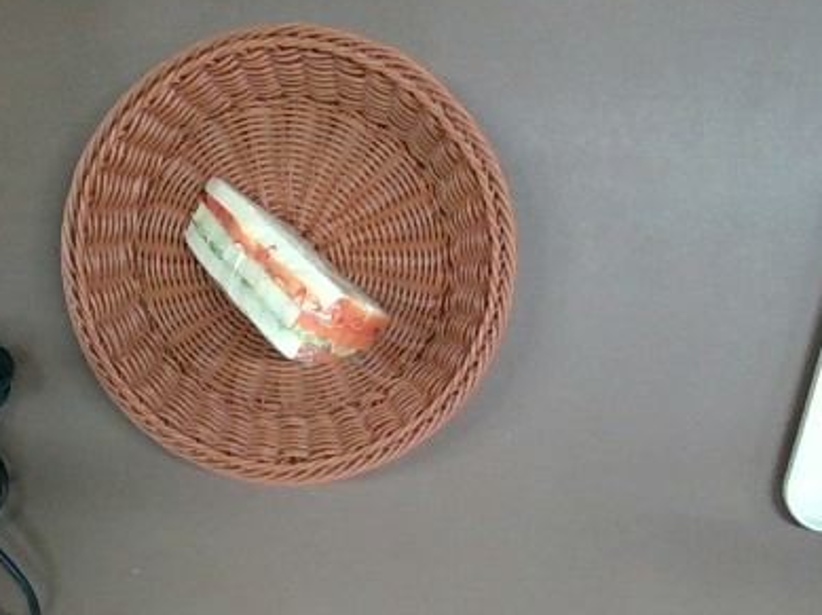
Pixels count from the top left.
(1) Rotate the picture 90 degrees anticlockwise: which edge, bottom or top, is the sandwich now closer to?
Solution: bottom
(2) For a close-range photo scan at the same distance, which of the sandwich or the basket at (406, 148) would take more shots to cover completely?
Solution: the basket
